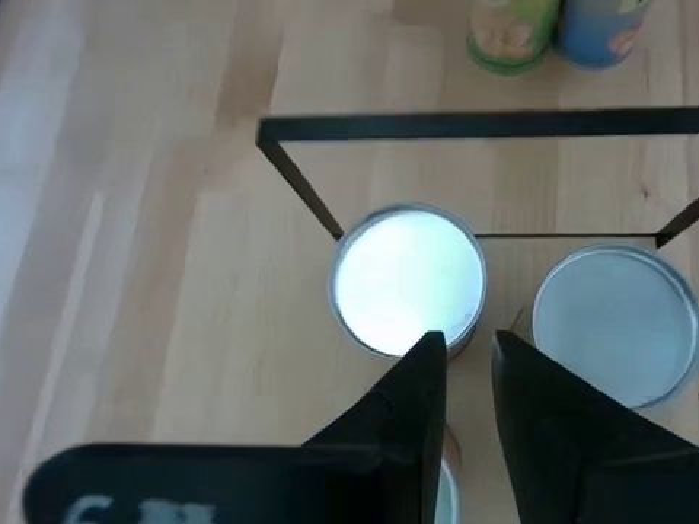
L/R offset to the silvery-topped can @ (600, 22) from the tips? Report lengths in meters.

Right 0.114 meters.

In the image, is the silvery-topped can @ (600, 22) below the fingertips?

No.

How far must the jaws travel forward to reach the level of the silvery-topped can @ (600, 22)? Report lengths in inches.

~10.7 inches.

